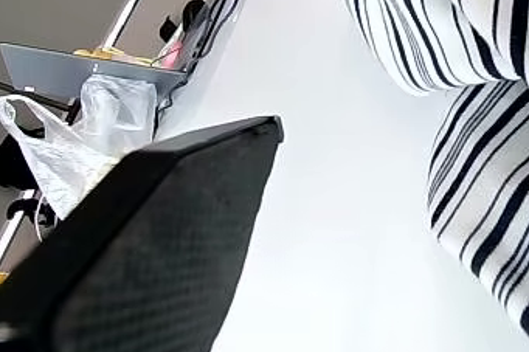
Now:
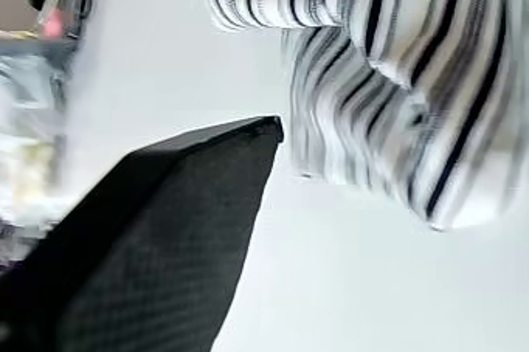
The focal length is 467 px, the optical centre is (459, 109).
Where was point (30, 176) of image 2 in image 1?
hidden
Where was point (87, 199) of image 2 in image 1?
on the gripper
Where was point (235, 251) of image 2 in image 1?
on the gripper
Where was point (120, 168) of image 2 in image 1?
on the gripper
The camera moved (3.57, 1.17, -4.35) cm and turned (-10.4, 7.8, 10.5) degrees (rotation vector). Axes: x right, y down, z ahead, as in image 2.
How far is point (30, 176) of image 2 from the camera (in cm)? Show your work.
Same point in image 1: hidden, so can't triangulate
Depth: about 71.8 cm
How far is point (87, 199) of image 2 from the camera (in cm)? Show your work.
Same point in image 1: it moves with the camera, so can't triangulate
Depth: about 5.9 cm
